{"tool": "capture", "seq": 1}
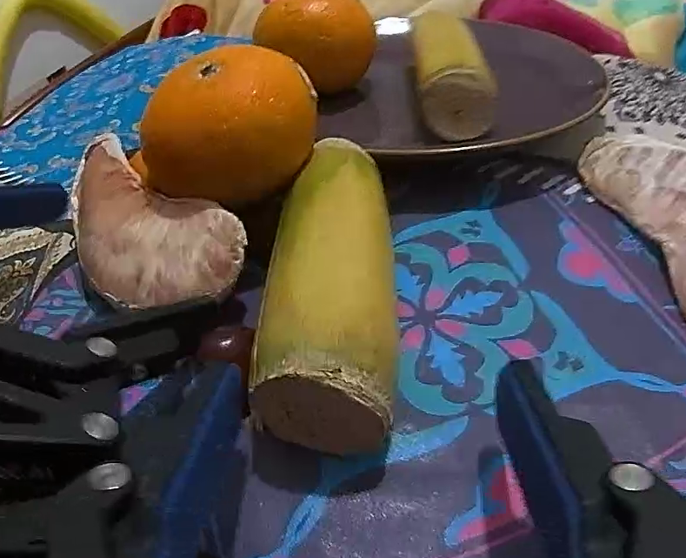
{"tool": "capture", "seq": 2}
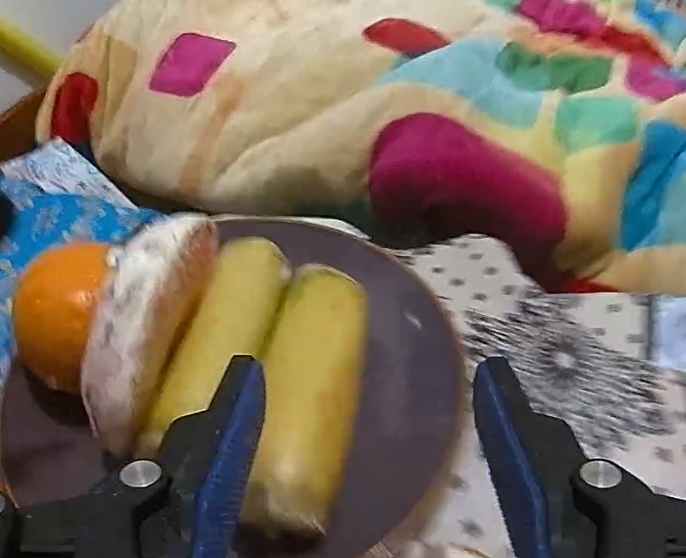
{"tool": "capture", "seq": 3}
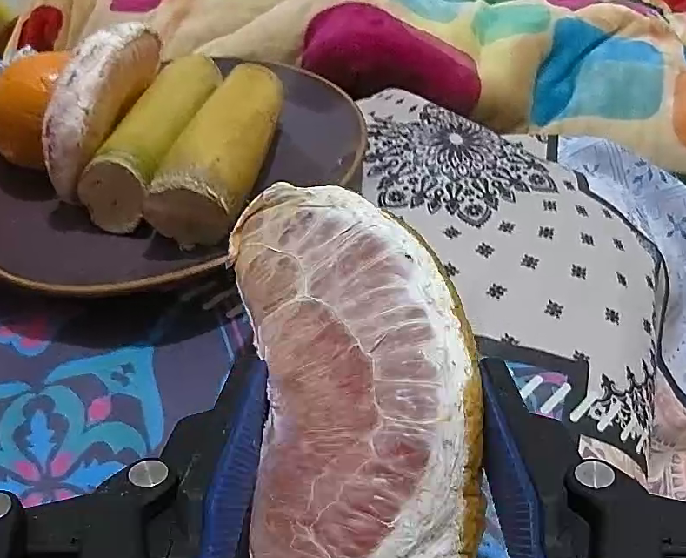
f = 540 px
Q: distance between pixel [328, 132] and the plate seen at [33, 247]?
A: 5.5 inches.
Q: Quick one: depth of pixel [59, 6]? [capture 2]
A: 46.7 inches.
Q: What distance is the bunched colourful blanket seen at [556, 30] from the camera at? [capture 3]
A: 16.7 inches.
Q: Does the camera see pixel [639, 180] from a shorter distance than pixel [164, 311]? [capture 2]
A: No.
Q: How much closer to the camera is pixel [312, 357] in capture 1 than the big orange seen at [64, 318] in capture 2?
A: 2.6 inches.
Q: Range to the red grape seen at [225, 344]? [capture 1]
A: 5.5 inches.
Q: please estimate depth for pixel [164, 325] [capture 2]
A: 7.1 inches.
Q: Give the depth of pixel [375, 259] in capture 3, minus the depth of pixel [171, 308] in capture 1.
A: -0.8 inches.
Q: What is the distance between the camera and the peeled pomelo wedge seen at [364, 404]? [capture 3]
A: 4.1 inches.
